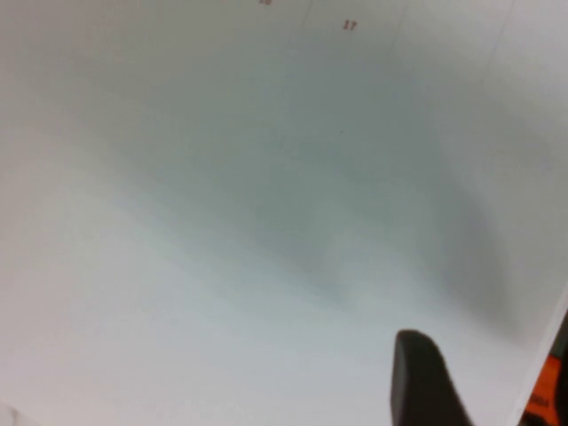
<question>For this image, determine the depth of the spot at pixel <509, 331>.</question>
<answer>Looking through the camera, the spot at pixel <509, 331> is about 0.146 m away.</answer>
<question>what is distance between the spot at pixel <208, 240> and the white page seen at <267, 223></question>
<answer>Going straight from the spot at pixel <208, 240> to the white page seen at <267, 223> covers 0.020 m.</answer>
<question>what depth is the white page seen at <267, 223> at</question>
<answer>Along the camera's viewing axis, the white page seen at <267, 223> is 0.161 m out.</answer>
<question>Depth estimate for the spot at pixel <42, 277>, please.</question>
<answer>The range from the camera to the spot at pixel <42, 277> is 0.181 m.</answer>
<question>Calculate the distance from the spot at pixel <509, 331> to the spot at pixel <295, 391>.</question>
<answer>The direct distance between the spot at pixel <509, 331> and the spot at pixel <295, 391> works out to 0.062 m.</answer>
